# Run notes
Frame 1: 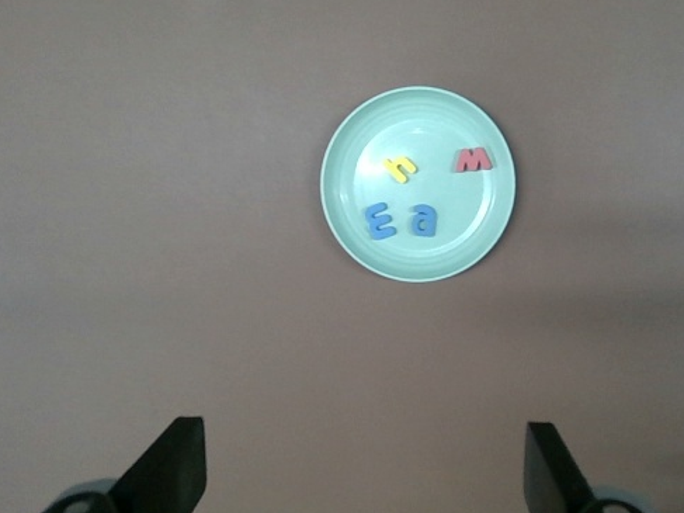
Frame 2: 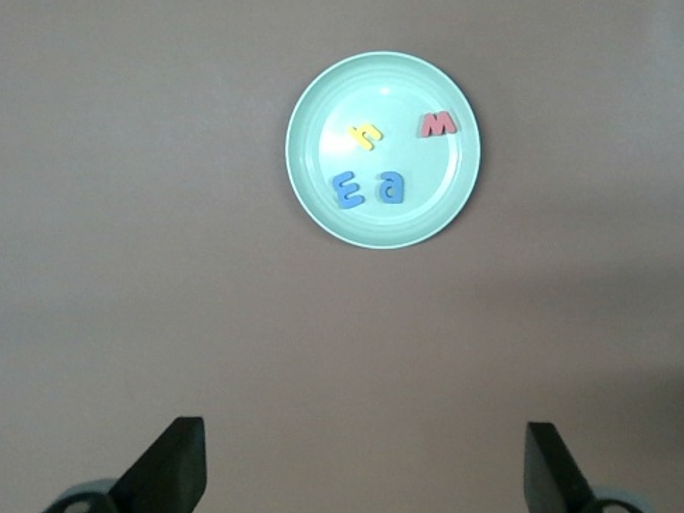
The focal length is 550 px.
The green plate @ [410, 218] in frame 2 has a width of 20.1cm.
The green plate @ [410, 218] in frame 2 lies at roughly 58.4cm from the camera.
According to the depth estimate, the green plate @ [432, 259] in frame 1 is 58.3cm from the camera.
